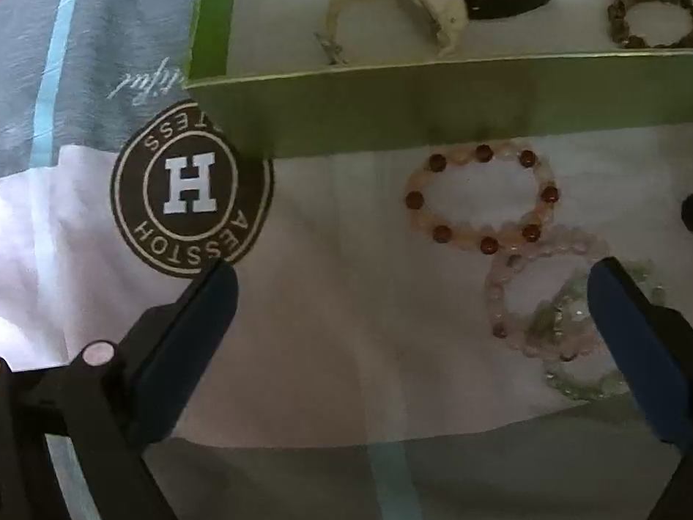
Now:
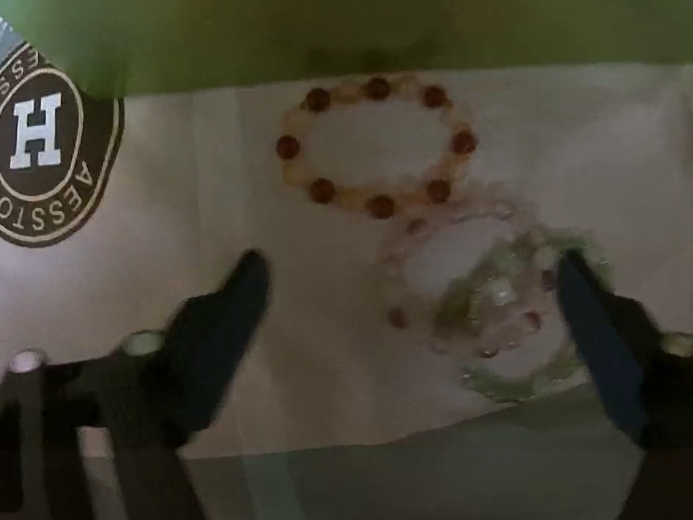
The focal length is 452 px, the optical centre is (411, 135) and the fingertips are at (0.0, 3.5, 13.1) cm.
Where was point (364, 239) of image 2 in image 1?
[475, 270]
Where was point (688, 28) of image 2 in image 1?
out of view
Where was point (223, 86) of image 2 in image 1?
[358, 151]
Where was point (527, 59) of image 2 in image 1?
[600, 125]
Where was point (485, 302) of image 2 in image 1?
[566, 318]
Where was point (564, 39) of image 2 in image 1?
[631, 109]
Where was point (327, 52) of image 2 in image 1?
[444, 128]
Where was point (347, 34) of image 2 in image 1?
[465, 116]
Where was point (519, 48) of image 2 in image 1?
[594, 118]
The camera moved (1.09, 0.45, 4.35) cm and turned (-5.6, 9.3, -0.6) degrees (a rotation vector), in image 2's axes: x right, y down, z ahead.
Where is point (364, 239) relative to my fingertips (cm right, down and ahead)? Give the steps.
In image 1: (475, 270)
Lens distortion: too large to triangulate
Estimated depth ≈ 14.0 cm
Right of the camera = (x - centre x) × depth / focal length = (364 - 411) × 14.0 / 452 = -1.5 cm
Down from the camera = (y - centre y) × depth / focal length = (239 - 135) × 14.0 / 452 = 3.2 cm
Offset = (right, down, depth) - fingertips = (-1.5, 3.2, 14.0) - (0.0, 3.5, 13.1) = (-1.5, -0.3, 0.9) cm
Is that point where the fingertips would close? maybe
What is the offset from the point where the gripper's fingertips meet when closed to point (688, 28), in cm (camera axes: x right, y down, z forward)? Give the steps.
In image 1: out of view, so can't triangulate
Estimated depth ≈ 14.8 cm
Right of the camera ≈ 10.8 cm
Down from the camera ≈ -4.2 cm
Offset = (right, down, depth) - fingertips = (10.8, -4.2, 14.8) - (0.0, 3.5, 13.1) = (10.8, -7.7, 1.7) cm
Is that point where the fingertips would close? no
